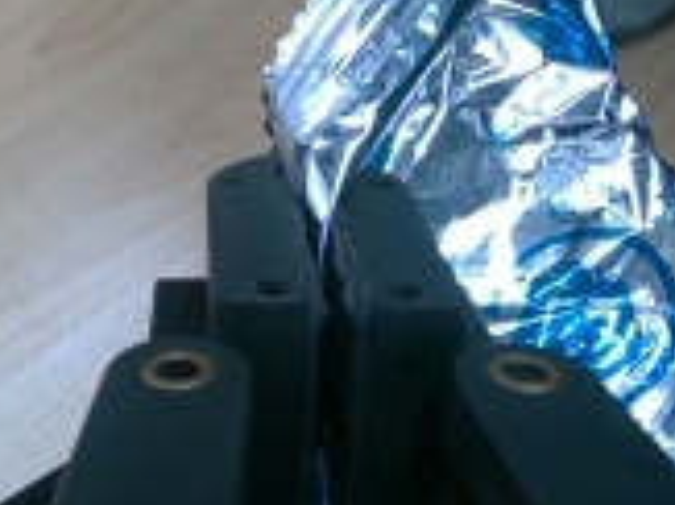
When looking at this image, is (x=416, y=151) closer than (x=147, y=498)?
No

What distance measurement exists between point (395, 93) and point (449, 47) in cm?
1.1

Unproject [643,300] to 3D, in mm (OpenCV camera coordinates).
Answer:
(42, 7, 130)

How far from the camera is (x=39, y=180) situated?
0.273 meters

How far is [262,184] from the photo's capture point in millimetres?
115

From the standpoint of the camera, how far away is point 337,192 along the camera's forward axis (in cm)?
11.5

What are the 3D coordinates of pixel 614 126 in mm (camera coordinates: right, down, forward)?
(39, -18, 134)

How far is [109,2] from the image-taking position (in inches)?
11.78

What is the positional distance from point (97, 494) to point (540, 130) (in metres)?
0.090

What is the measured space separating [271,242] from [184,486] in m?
0.038

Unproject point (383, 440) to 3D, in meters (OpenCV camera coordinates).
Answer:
(0.004, 0.018, 0.087)

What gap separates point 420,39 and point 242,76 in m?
0.181

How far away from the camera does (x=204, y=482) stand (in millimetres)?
64

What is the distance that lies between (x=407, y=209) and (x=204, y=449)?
0.146ft

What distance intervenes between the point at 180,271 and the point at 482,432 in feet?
0.683

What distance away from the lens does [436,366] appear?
0.282 ft

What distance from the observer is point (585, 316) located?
5.02 inches

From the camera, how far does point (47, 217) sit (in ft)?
0.884

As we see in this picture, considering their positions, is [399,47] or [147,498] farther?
[399,47]

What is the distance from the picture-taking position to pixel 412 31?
0.125 meters
